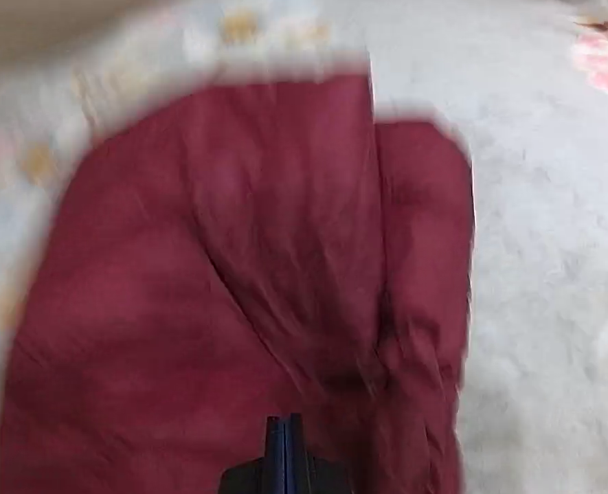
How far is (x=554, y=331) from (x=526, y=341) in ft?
0.069

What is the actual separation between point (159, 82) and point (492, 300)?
1.660ft

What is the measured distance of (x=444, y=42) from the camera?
417 millimetres

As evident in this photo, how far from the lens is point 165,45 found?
58.0 cm

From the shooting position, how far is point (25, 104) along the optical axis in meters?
0.681

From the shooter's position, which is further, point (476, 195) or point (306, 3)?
point (306, 3)

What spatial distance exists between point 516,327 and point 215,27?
564 millimetres

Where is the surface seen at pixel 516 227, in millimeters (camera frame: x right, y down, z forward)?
(152, -20, 277)

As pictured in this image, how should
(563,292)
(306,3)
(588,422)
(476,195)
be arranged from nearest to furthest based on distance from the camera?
(588,422), (563,292), (476,195), (306,3)

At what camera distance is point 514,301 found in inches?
9.78

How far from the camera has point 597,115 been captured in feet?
1.047

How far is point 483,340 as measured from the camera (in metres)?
0.241

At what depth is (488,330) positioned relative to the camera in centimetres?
24.4

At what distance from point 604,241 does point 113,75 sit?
0.677 meters

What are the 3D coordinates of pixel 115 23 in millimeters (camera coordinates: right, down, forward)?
(-344, -447, 672)

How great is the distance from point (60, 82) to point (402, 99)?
0.648m

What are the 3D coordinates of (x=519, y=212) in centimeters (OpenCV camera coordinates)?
(15.7, -3.1, 28.3)

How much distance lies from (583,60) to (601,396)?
0.368 metres

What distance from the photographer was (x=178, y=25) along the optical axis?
60.0 cm

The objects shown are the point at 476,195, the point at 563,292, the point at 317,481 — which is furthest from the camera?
the point at 476,195

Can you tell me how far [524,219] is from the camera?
0.912 ft

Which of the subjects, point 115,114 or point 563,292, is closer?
point 563,292
